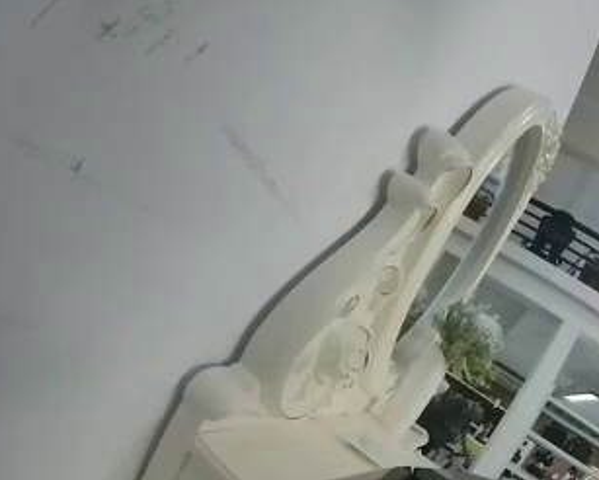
Question: Depth estimate for the point at (295, 178), please. (Unit: cm) Just the number.
Answer: 20.8

Question: is the point at (459, 479) nearer to camera compared to the point at (414, 324)
Answer: yes

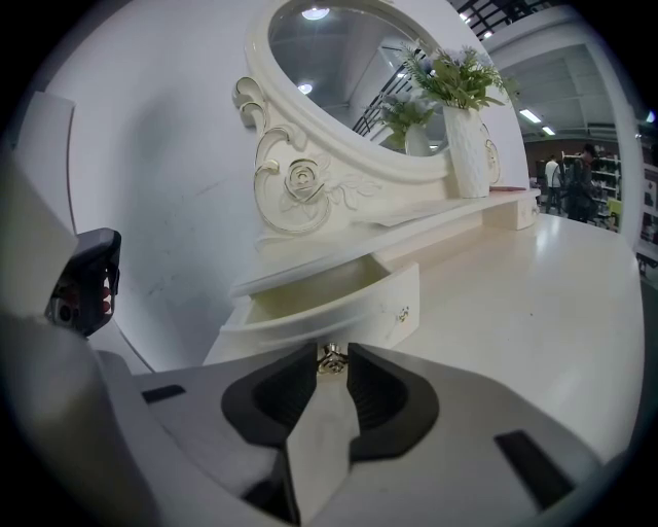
Question: Depth estimate for the point at (360, 154), please. (Unit: cm) Just the number.
Answer: 22.2

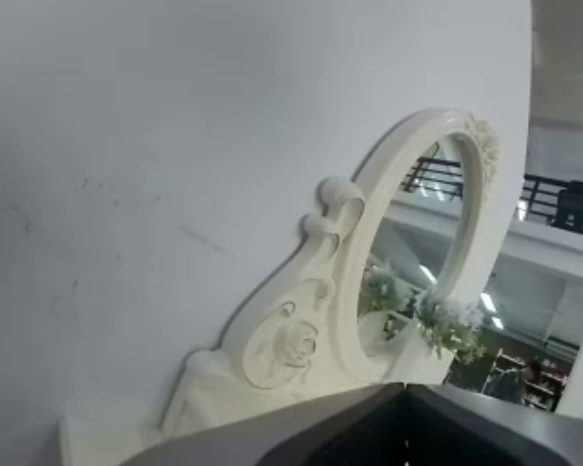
Question: Depth estimate for the point at (359, 73), please. (Unit: cm) Just the number.
Answer: 38.4

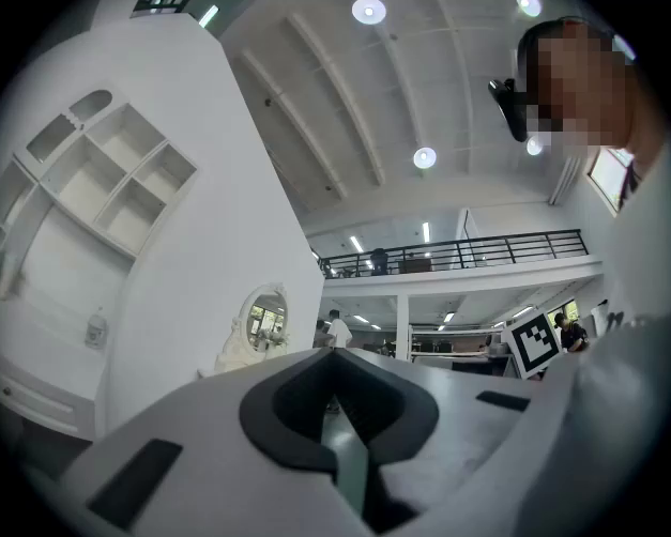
Question: Depth estimate for the point at (256, 362), please. (Unit: cm) Just the number.
Answer: 118.6

